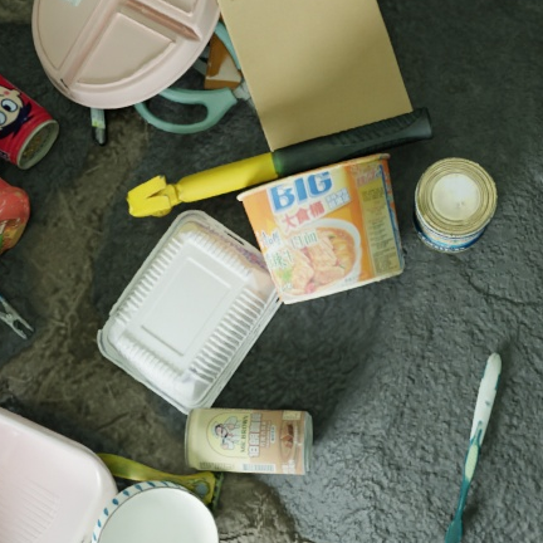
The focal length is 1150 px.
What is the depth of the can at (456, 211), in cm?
109.1
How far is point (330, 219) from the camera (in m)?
1.030
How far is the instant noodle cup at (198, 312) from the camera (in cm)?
112.2
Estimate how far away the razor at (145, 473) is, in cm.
111.0
